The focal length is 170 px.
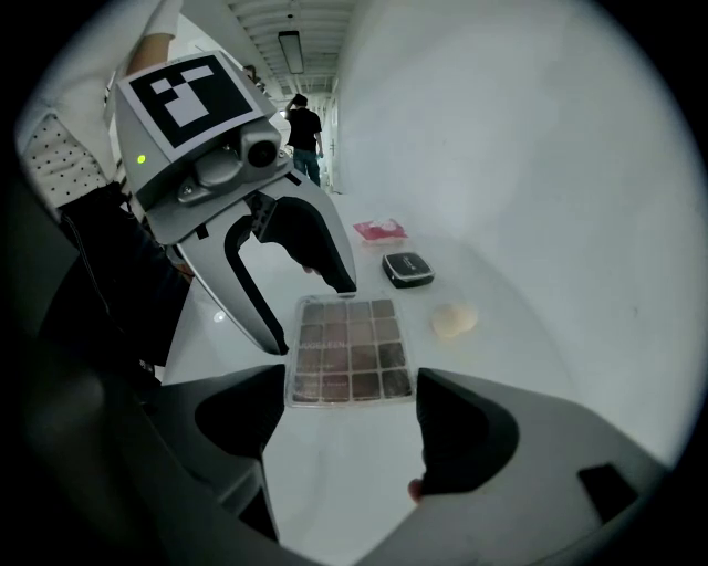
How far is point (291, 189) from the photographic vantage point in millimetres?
107

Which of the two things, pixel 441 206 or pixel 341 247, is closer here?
pixel 341 247

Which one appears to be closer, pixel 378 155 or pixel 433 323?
pixel 433 323

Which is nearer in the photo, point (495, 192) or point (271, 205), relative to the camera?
point (271, 205)

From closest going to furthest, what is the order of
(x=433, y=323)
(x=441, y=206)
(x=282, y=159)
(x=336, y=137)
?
(x=282, y=159)
(x=433, y=323)
(x=441, y=206)
(x=336, y=137)

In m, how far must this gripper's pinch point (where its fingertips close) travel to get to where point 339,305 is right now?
0.04

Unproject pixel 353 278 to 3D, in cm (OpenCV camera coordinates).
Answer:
(0.0, -0.3, 13.4)

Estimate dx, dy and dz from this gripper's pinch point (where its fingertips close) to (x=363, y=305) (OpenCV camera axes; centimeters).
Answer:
(1.5, -3.5, 1.4)

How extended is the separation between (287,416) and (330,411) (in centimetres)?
3.8

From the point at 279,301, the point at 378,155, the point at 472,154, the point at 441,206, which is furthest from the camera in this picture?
the point at 378,155

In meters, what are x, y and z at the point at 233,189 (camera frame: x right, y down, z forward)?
(-0.070, -0.054, 0.078)

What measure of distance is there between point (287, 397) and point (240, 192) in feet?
0.42

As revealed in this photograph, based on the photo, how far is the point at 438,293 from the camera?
0.731 ft

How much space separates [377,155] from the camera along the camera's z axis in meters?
0.72

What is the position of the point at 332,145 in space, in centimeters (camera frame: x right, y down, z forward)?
(-35.0, -234.1, 235.7)

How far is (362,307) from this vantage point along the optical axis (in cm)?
12.0

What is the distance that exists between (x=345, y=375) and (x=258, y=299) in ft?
0.23

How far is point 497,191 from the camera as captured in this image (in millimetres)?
224

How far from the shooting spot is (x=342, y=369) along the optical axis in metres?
0.10

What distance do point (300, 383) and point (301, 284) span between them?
161 mm

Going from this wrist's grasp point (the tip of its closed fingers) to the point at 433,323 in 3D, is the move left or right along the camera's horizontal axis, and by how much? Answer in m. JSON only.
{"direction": "right", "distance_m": 0.105}

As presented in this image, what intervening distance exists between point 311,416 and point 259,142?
0.648 feet

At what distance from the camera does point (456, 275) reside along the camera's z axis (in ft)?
0.82

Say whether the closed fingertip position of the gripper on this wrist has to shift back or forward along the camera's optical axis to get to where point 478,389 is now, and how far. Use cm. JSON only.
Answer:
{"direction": "back", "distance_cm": 6.0}

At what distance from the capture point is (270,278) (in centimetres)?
24.5

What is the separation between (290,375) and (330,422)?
0.212ft

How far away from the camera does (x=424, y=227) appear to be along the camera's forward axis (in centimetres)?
38.3
